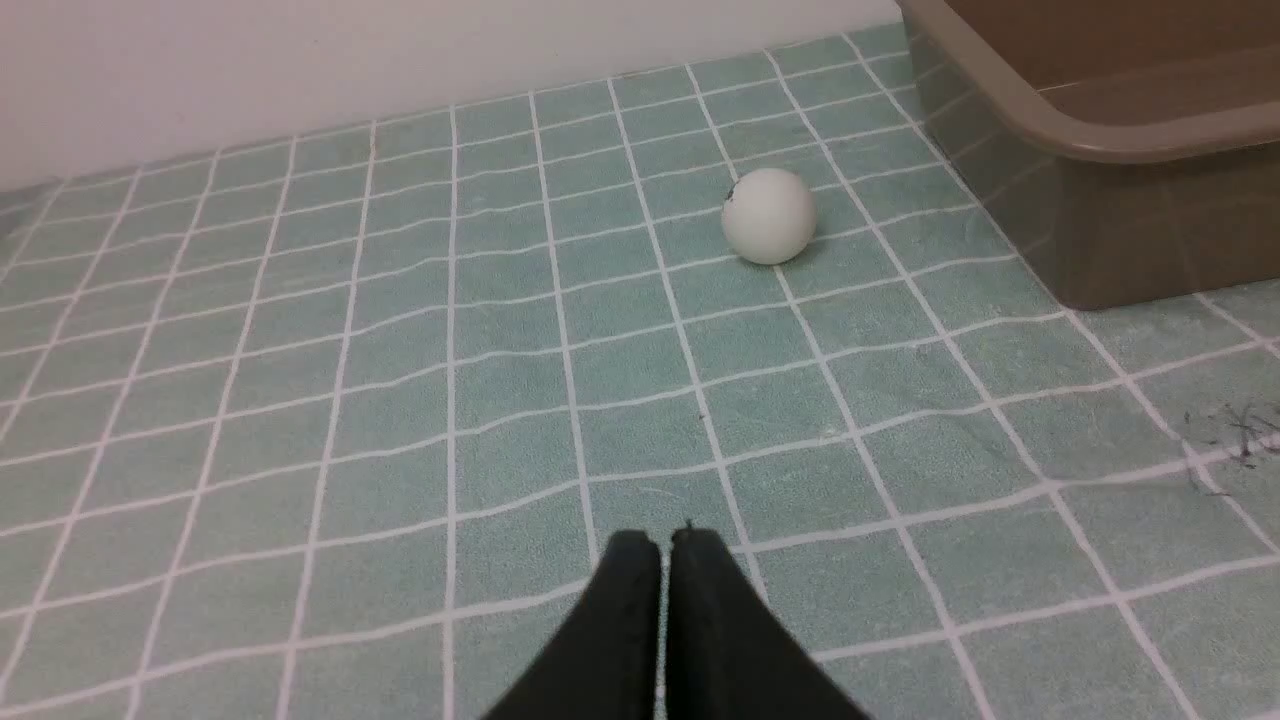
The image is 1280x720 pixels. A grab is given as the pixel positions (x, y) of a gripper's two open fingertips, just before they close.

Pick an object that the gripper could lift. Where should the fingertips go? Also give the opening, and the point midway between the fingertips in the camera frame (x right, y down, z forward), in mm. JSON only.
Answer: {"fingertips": [[677, 251], [865, 218]], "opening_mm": 83, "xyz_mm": [56, -60, 396]}

